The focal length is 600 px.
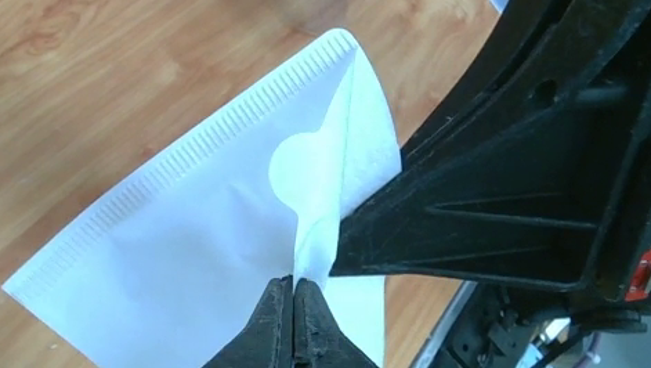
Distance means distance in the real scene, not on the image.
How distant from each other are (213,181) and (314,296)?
5.5 cm

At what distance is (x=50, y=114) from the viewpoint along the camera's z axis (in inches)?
15.07

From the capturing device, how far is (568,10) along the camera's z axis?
0.502 ft

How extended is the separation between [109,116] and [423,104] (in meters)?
0.288

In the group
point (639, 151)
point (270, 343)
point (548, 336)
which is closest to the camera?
point (270, 343)

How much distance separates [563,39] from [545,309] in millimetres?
398

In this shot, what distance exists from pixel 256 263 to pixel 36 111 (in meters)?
0.279

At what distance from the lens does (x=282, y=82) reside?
16.8 cm

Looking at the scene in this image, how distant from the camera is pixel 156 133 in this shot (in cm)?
41.8

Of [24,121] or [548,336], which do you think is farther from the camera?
[548,336]

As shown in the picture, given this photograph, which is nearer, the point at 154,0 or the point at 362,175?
the point at 362,175

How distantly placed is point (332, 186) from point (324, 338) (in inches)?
2.61

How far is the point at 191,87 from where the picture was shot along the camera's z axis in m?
0.442

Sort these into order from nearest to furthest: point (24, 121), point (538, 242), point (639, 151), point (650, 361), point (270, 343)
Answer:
point (270, 343) < point (639, 151) < point (538, 242) < point (24, 121) < point (650, 361)

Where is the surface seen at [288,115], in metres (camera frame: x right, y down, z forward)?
(-0.011, -0.019, 0.167)

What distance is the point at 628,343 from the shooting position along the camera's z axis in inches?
24.68

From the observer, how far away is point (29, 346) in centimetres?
33.9

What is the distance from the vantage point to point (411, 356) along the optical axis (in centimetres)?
48.0

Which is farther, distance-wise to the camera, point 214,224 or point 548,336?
point 548,336

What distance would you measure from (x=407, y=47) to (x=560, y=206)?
41.6cm

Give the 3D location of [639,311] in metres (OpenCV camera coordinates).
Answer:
(0.231, 0.095, 0.444)

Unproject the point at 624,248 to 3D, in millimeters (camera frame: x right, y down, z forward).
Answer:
(83, 18, 168)

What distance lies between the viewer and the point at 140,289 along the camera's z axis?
0.173m
